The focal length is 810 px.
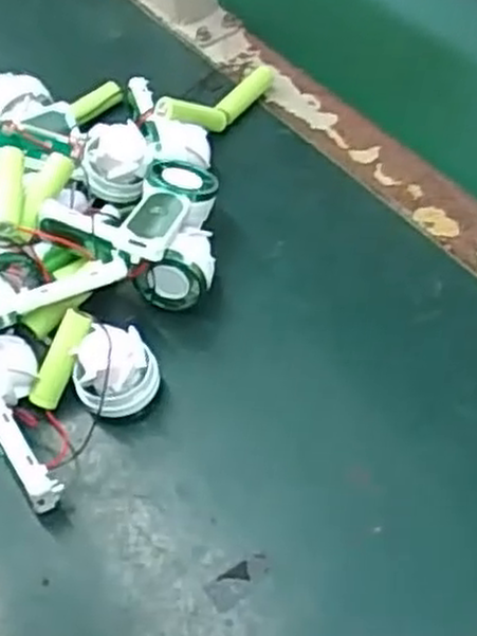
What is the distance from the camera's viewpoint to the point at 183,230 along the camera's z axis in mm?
441

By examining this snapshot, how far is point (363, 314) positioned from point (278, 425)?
0.259 feet

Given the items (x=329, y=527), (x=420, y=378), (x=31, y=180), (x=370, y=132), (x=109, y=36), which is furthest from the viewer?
(x=109, y=36)

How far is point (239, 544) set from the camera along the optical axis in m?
0.362

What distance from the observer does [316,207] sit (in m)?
0.483

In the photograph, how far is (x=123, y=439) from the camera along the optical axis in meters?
0.403

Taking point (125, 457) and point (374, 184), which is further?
point (374, 184)

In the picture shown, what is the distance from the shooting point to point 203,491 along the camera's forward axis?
381 mm

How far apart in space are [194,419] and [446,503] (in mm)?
129

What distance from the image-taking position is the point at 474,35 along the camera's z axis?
2.056ft

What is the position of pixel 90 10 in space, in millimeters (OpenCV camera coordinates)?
(-119, -248, 667)

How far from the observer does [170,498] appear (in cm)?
38.0

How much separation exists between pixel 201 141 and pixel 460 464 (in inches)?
9.96

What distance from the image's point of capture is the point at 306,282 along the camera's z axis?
44.8 cm

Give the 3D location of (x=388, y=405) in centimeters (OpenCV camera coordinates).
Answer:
(7.5, 4.4, 39.7)

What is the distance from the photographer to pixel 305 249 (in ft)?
1.530

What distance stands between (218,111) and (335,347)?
20.2 centimetres

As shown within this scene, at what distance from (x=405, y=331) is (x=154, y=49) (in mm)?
326

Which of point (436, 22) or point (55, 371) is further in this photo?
point (436, 22)

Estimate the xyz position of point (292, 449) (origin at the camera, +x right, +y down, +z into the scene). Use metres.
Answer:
(0.026, 0.064, 0.389)

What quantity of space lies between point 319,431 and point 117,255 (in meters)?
0.135

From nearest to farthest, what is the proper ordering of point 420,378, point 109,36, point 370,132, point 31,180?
point 420,378 < point 31,180 < point 370,132 < point 109,36

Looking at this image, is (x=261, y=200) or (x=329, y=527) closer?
(x=329, y=527)
